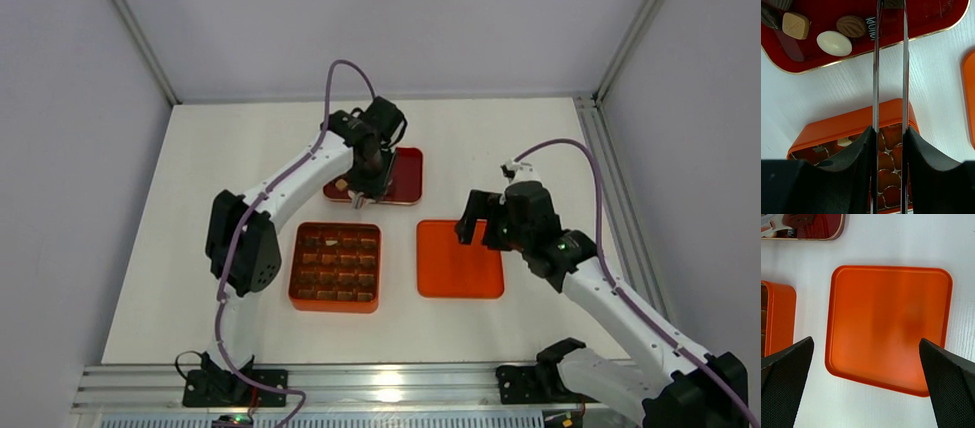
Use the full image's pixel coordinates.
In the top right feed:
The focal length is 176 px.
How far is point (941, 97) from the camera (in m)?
0.262
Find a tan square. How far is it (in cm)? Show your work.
Location: (795, 25)
Opposite edges: (793, 37), (797, 13)
Size in the image = sqrt((797 - 793)**2 + (37 - 13)**2) = 24 px
Real size ~ 2.7 cm
Depth = focal length * real size / size in the image = 176 * 2.7 / 24 = 19.8 cm
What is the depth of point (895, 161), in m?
0.265
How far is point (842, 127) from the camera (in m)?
0.234
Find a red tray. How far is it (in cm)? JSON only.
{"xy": [938, 18], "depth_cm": 20.5}
